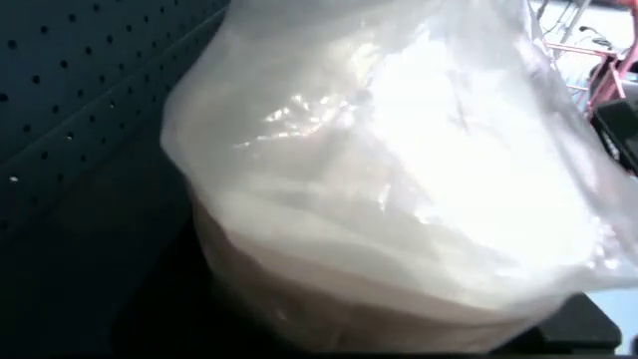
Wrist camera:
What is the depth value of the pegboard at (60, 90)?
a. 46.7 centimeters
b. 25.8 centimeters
b.
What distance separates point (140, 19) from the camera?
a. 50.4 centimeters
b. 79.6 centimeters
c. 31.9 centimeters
c.
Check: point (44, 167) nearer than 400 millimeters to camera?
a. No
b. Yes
b.
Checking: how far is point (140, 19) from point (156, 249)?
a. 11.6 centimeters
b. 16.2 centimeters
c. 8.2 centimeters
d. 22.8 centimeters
d.
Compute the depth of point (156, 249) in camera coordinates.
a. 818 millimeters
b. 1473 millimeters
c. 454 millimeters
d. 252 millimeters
d.
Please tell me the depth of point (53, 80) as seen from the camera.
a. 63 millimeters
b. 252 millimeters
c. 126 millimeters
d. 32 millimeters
b.
